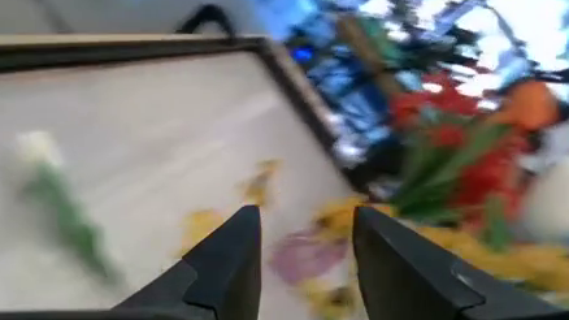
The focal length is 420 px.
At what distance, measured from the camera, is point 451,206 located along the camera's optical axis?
0.44 metres

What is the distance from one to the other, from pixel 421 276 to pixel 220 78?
26.63 inches

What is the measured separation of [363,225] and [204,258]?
0.04m

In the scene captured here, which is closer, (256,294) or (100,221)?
(256,294)

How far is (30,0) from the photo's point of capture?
1511mm

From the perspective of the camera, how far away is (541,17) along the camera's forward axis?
3643mm

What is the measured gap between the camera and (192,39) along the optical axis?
686 mm

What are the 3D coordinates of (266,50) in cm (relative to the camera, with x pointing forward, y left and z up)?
(90.7, 3.9, 23.8)

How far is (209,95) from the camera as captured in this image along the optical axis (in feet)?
2.16

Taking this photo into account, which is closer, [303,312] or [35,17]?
[303,312]

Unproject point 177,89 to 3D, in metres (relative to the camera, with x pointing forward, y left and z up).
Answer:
(0.596, 0.154, 0.102)

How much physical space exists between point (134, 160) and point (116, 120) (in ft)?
0.17

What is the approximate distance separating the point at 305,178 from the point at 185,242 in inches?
14.29

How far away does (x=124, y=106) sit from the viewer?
0.49 metres

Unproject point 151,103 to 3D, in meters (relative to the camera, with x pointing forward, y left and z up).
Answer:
(0.532, 0.171, 0.073)

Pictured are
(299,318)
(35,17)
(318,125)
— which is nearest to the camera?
(299,318)

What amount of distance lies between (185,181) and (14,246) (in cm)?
21.9

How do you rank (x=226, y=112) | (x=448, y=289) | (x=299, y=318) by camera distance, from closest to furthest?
(x=448, y=289) < (x=299, y=318) < (x=226, y=112)

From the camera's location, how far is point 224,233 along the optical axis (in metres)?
0.09

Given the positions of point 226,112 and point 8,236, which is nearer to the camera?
point 8,236

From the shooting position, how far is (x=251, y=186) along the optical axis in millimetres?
627

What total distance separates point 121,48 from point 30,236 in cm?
28.4

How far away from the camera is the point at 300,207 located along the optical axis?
71.3 centimetres
